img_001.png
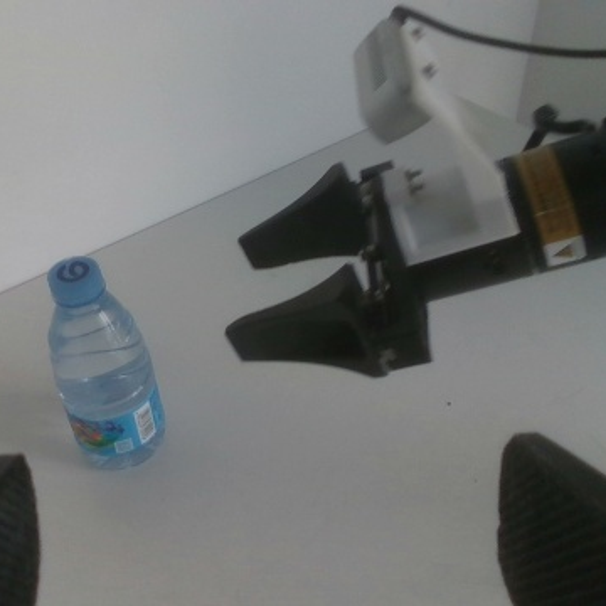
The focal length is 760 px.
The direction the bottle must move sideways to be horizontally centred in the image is right.
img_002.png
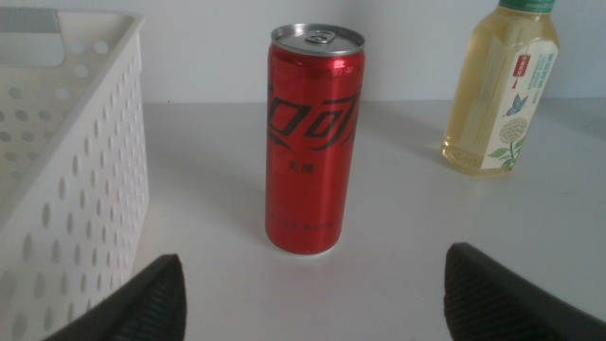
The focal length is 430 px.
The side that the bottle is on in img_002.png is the right.
